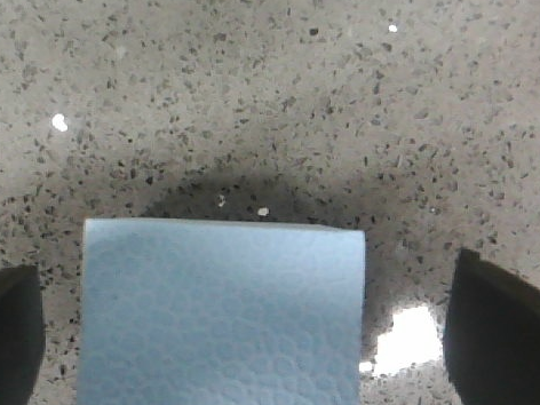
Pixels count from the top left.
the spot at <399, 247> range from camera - 0.18 meters
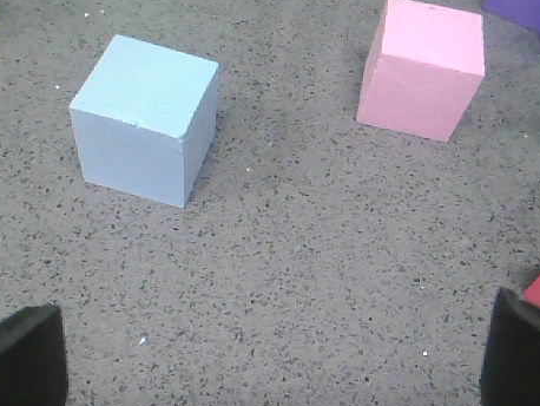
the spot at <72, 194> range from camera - 0.33 meters
